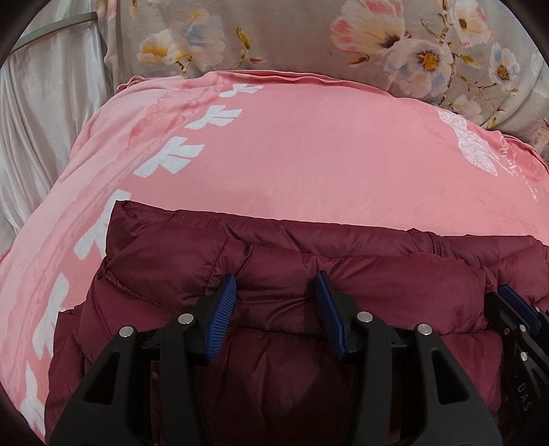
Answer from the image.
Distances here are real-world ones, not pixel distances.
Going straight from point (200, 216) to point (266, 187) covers 10.5cm.
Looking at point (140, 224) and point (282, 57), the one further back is point (282, 57).
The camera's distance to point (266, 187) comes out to 23.3cm.
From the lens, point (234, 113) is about 38.2cm away.
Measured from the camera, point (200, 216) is 14.5cm away.
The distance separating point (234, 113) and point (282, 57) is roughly 22.3cm.
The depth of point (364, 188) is 22.4cm.
